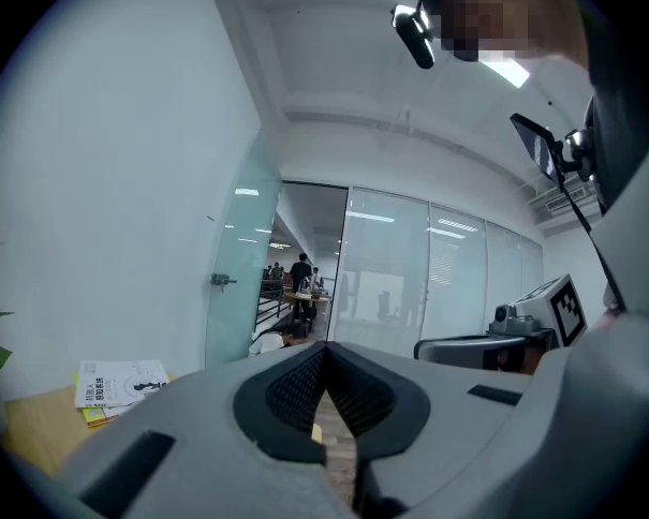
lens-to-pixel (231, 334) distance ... 1.25 metres
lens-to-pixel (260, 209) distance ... 1.56 metres
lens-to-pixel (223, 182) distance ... 1.02 metres
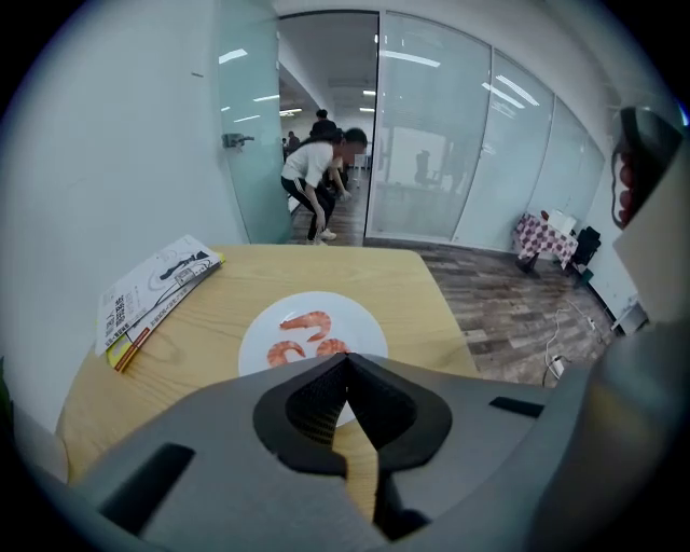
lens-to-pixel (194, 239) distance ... 0.29 metres
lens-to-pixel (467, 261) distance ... 1.59 metres
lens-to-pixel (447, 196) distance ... 1.51 metres
